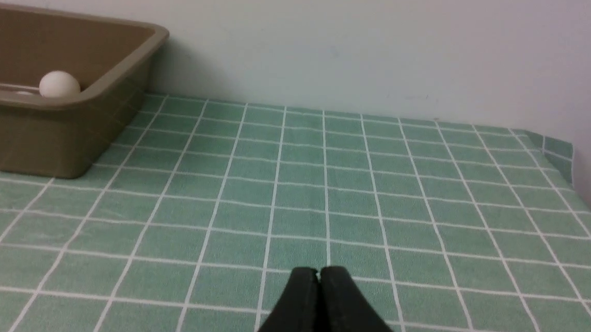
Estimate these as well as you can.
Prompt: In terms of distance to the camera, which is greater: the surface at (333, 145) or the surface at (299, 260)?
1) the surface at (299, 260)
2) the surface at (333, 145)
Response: 2

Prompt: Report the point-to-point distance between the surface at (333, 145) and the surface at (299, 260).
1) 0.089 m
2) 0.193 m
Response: 2

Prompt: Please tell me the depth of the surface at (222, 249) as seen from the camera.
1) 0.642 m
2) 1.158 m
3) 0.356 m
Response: 3

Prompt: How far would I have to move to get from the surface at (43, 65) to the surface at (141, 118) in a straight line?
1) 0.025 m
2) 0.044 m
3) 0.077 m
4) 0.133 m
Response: 4

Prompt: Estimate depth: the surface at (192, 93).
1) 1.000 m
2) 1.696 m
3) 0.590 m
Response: 3

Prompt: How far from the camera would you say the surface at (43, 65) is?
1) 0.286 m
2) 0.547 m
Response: 2

